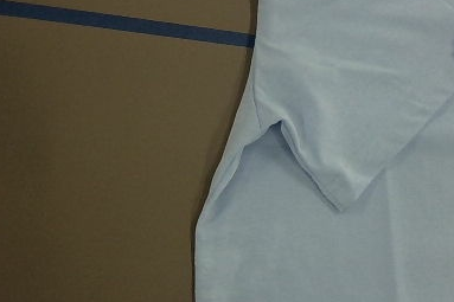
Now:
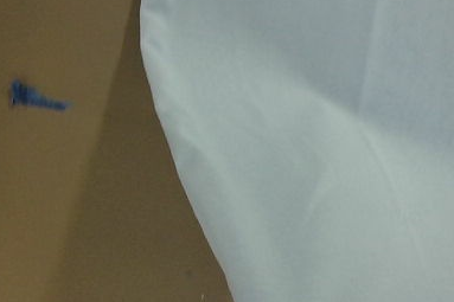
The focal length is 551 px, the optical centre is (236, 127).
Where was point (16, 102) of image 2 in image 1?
out of view
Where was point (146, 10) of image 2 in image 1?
out of view
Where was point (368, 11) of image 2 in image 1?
out of view
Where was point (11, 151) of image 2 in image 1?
out of view
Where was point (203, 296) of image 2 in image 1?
out of view
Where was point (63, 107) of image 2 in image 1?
out of view
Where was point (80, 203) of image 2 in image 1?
out of view
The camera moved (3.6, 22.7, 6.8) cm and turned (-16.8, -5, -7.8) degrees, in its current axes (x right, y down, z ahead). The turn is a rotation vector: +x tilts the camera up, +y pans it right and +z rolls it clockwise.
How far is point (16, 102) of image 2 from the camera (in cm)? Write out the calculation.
Match in image 1: out of view, so can't triangulate
Estimated depth ≈ 30.5 cm
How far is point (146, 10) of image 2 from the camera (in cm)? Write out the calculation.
Match in image 1: out of view, so can't triangulate
Estimated depth ≈ 31.0 cm
